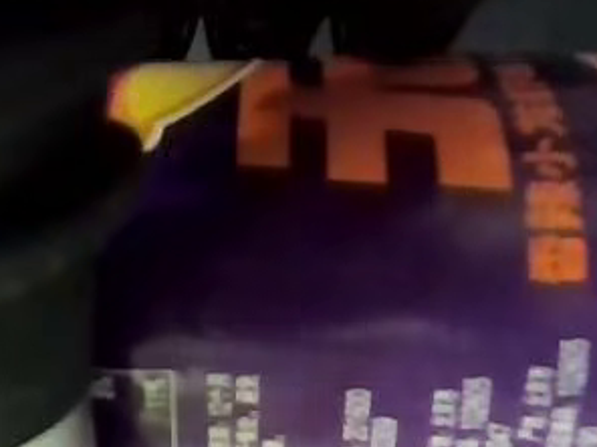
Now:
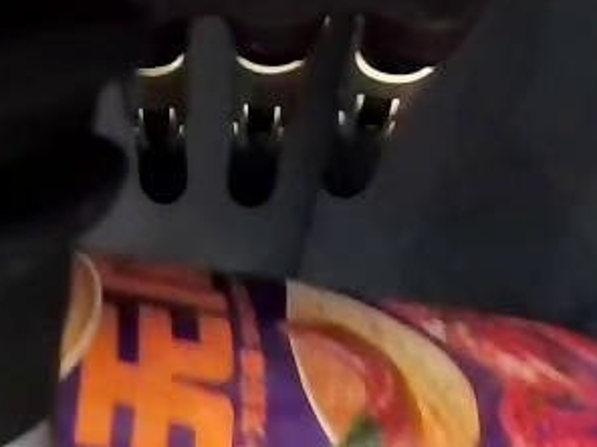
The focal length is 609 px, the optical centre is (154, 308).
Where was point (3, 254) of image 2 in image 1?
on the gripper
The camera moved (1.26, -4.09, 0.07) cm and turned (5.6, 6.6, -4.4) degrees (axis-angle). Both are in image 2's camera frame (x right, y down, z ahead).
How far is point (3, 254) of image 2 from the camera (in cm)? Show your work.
Same point in image 1: it moves with the camera, so can't triangulate
Depth: about 5.5 cm
